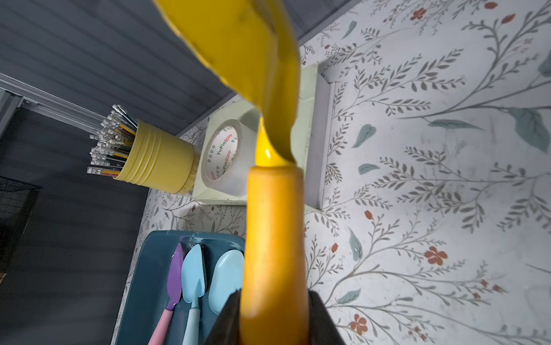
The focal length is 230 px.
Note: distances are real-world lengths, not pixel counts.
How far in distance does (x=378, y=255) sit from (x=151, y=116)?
0.734 metres

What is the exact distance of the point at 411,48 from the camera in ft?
0.843

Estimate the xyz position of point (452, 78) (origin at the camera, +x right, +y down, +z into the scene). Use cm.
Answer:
(17.1, -8.4, 21.8)

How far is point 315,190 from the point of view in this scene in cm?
27.2

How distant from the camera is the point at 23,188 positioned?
47.6cm

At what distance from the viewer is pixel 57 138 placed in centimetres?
63.4

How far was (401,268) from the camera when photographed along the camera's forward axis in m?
0.200

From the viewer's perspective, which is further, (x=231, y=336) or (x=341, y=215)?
(x=341, y=215)

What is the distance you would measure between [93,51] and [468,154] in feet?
2.262

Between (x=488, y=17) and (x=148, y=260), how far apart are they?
1.947 ft

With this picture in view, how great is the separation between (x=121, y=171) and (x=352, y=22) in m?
0.434

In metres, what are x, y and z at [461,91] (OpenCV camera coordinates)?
(0.172, -0.070, 0.209)

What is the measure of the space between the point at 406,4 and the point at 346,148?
0.180 m

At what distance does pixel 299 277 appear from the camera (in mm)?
69

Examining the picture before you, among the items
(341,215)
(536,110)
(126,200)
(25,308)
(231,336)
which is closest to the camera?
(231,336)

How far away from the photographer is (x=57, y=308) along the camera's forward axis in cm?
55.0

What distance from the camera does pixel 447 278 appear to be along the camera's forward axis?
0.177 meters

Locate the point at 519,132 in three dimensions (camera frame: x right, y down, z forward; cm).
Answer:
(18.8, -2.9, 17.4)

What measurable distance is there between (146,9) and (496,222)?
0.570m

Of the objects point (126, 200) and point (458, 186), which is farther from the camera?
point (126, 200)

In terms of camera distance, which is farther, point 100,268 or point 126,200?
point 126,200

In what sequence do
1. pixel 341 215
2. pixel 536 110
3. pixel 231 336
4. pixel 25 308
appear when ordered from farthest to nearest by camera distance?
pixel 25 308, pixel 341 215, pixel 536 110, pixel 231 336

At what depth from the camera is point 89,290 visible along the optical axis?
600mm
